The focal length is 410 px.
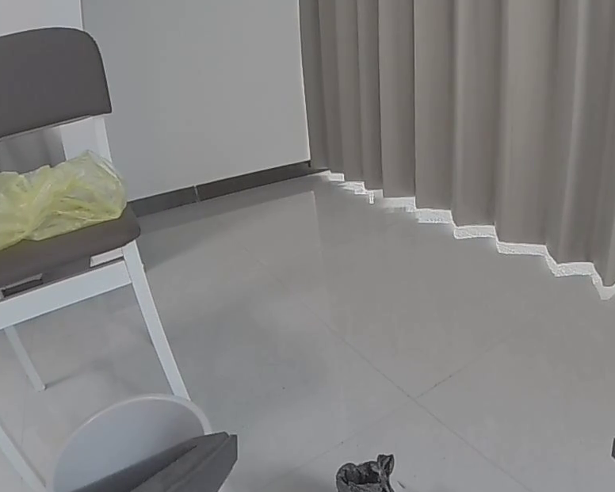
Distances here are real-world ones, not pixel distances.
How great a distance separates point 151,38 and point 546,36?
1801mm

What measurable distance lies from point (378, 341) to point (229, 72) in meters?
1.73

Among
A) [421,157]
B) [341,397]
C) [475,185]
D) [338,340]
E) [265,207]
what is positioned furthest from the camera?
[265,207]

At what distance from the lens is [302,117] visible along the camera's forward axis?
94.82 inches

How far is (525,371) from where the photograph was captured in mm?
799

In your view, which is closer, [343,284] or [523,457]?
[523,457]

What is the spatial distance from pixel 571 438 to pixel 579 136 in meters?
0.82

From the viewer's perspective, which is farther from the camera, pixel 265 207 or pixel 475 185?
pixel 265 207

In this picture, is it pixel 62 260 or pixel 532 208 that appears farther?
pixel 532 208

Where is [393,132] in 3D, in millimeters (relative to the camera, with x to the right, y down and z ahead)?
(369, -505, 1759)

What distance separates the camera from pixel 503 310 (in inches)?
39.98

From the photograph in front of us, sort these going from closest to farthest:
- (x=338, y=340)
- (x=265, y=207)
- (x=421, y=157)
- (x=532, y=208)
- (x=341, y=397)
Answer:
(x=341, y=397) → (x=338, y=340) → (x=532, y=208) → (x=421, y=157) → (x=265, y=207)

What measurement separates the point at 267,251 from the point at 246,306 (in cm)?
37.7

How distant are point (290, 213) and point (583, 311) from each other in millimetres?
1348

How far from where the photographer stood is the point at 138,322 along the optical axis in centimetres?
124.2

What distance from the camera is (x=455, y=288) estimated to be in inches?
45.91

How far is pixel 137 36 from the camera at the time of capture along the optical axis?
1892mm

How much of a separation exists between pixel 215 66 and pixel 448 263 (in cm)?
160.1

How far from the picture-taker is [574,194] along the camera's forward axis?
1032 mm

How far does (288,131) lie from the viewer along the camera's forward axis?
7.866 feet

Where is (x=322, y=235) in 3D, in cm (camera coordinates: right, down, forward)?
(6.1, -4.2, 166.5)

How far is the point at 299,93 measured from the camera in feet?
7.71

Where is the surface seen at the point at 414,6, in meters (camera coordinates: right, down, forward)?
(0.371, -0.920, 1.394)
